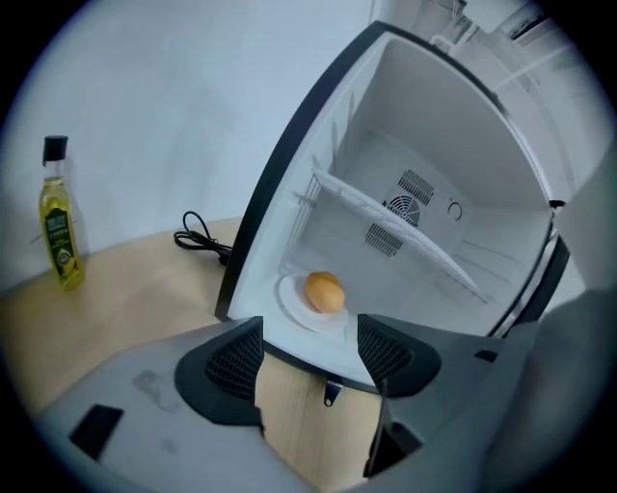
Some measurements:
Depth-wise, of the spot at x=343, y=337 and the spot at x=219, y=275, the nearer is the spot at x=343, y=337.
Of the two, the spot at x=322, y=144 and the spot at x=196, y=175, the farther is the spot at x=196, y=175.
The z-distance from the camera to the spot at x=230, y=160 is 383 millimeters.
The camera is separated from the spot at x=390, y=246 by 309 millimeters.
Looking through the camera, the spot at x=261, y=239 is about 137 millimeters away.
